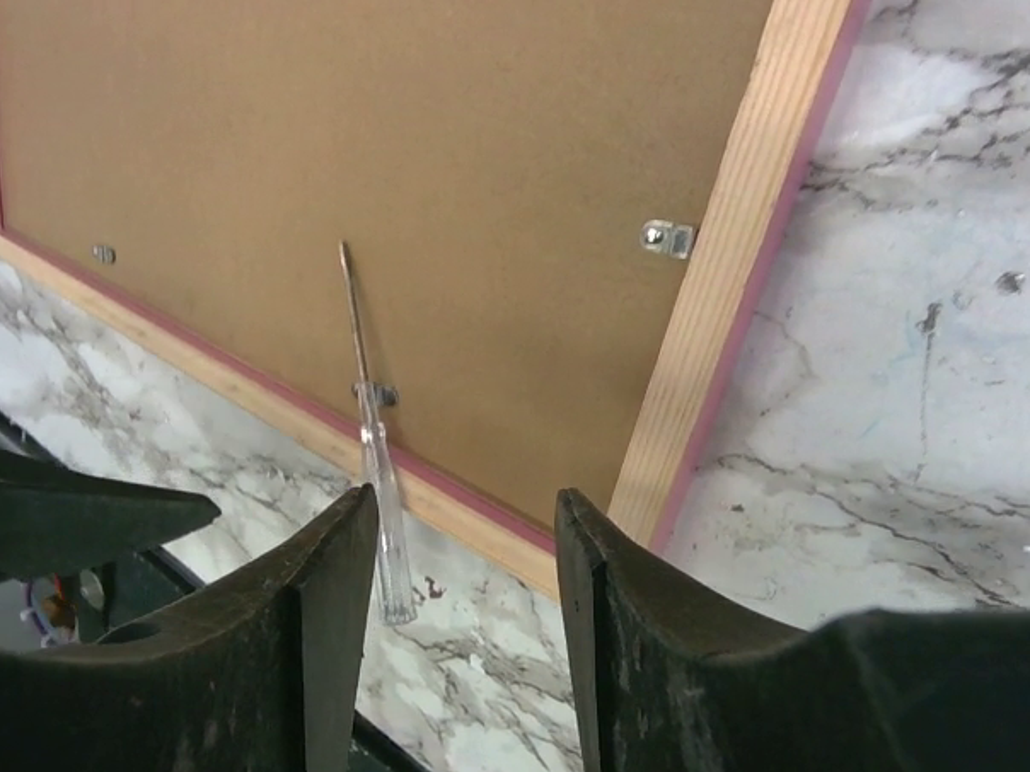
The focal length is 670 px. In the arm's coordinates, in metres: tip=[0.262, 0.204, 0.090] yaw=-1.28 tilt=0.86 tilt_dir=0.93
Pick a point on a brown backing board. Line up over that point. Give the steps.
Brown backing board: at (490, 149)
Spot straight below the gripper: (595, 438)
Offset right in the image ≈ -0.035 m
Offset up in the image ≈ 0.086 m
Image right, in the arm's axes = (cos(yaw), sin(yaw)) = (cos(-1.28), sin(-1.28)) = (0.287, -0.958)
Image up, in the arm's axes = (-sin(yaw), cos(yaw)) = (0.958, 0.287)
Move = offset right × image right + offset up × image up = -0.035 × (0.287, -0.958) + 0.086 × (0.958, 0.287) = (0.072, 0.058) m
Target = tip + move = (0.262, 0.204) + (0.072, 0.058) = (0.334, 0.262) m
Distance to move = √(0.072² + 0.058²) = 0.092 m
Lined up already (within 0.02 m)? 0.092 ≥ 0.02, so no
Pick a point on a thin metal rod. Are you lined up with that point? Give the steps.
Thin metal rod: at (345, 259)
Spot straight below the gripper: (595, 438)
Offset right in the image ≈ -0.100 m
Offset up in the image ≈ 0.054 m
Image right, in the arm's axes = (cos(yaw), sin(yaw)) = (cos(-1.28), sin(-1.28)) = (0.287, -0.958)
Image up, in the arm's axes = (-sin(yaw), cos(yaw)) = (0.958, 0.287)
Move = offset right × image right + offset up × image up = -0.100 × (0.287, -0.958) + 0.054 × (0.958, 0.287) = (0.023, 0.111) m
Target = tip + move = (0.262, 0.204) + (0.023, 0.111) = (0.285, 0.315) m
Distance to move = √(0.023² + 0.111²) = 0.113 m
Lined up (within 0.02 m)? 0.113 ≥ 0.02, so no
